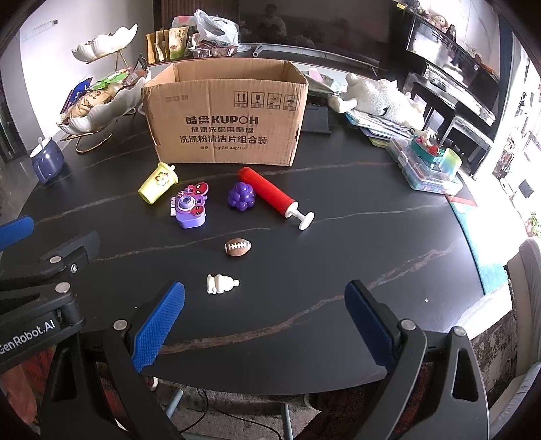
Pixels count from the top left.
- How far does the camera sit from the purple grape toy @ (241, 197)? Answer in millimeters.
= 273
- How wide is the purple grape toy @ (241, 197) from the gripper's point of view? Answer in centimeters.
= 3.7
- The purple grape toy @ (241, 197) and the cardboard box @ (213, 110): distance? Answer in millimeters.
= 128
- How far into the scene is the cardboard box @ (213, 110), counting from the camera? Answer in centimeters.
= 25.0
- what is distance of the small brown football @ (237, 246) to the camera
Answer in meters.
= 0.234
